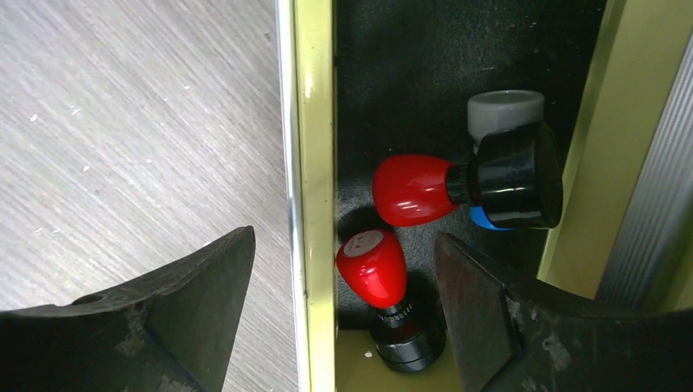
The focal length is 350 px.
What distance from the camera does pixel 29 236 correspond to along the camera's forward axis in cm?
21.6

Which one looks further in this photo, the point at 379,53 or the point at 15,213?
the point at 15,213

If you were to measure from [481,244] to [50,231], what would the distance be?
264mm

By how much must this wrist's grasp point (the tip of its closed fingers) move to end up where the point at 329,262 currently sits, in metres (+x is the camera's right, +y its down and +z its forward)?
(-0.005, 0.011, 0.002)

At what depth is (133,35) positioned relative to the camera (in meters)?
0.177

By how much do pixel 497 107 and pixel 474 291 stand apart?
80mm

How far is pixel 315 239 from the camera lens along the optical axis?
0.146m

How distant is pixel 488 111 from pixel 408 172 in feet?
0.137

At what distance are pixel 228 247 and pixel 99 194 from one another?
0.140 m

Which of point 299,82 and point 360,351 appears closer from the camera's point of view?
point 299,82

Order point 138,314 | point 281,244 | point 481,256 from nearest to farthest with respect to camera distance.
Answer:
point 138,314 < point 481,256 < point 281,244

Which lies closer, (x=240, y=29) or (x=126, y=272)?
(x=240, y=29)

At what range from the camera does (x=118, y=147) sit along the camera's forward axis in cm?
19.8

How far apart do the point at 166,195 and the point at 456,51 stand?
18.0 cm

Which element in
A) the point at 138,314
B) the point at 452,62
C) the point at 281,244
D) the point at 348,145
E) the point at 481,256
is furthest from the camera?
the point at 281,244

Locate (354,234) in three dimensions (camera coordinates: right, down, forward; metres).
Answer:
(0.004, 0.022, 0.212)

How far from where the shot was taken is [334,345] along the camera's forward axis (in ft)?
0.558

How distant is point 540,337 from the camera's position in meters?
0.067

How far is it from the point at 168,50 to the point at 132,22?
20mm

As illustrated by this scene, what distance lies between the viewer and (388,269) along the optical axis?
177 mm

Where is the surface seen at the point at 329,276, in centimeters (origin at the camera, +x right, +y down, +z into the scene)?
(-0.9, 3.5, 15.4)

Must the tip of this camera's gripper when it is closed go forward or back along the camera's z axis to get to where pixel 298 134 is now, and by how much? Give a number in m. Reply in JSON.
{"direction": "back", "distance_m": 0.022}

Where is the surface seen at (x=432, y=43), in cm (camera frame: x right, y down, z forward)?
(4.1, -7.5, 17.0)

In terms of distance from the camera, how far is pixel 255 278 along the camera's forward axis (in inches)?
9.29

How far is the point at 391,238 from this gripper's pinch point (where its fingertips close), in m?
0.044

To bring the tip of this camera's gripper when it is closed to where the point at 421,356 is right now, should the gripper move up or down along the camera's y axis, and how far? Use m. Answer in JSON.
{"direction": "down", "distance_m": 0.069}

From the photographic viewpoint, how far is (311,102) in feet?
0.399
